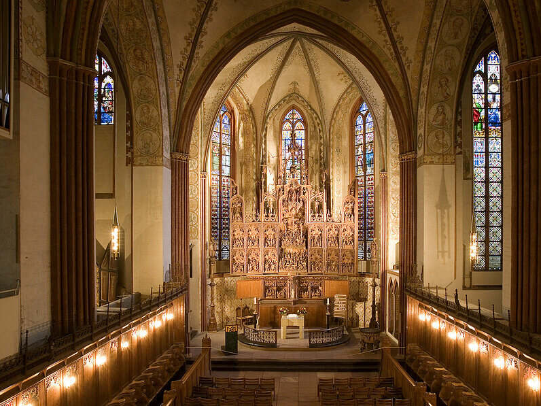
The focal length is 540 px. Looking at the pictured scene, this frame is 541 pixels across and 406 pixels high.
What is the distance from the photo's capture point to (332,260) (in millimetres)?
26100

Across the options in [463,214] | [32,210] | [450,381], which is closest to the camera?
[32,210]

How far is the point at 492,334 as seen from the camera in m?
11.4

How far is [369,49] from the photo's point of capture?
20493mm

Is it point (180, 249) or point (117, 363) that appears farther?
point (180, 249)

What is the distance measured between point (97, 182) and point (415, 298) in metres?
12.3

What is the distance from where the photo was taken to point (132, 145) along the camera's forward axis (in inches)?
800

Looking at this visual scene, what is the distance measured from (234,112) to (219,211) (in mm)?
5285

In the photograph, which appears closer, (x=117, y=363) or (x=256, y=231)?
(x=117, y=363)

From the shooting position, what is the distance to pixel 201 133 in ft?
82.1

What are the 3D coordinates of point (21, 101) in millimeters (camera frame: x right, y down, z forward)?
(-4560, -1858, 10106)

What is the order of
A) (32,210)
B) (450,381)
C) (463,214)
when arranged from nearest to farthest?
(32,210) < (450,381) < (463,214)

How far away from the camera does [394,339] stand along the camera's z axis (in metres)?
22.7

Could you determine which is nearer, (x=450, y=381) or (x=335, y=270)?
(x=450, y=381)

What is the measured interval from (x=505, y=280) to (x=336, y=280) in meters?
14.2

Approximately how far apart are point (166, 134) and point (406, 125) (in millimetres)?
9082

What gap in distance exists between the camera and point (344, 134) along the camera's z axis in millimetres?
28525

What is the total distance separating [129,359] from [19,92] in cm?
737

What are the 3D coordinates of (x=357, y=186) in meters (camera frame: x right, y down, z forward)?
(4.54, -0.85, 27.95)

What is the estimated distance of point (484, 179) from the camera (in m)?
19.6

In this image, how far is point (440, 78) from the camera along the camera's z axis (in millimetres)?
18493

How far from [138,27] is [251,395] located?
39.7ft

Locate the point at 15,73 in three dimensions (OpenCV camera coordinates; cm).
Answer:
(-462, -235, 1001)
